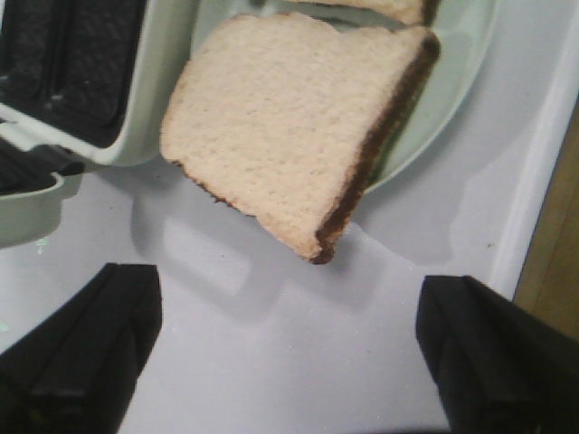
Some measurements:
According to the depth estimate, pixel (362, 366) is 216mm from the camera.
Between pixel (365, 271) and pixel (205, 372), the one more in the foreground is pixel (365, 271).
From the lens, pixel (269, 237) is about 257mm away.
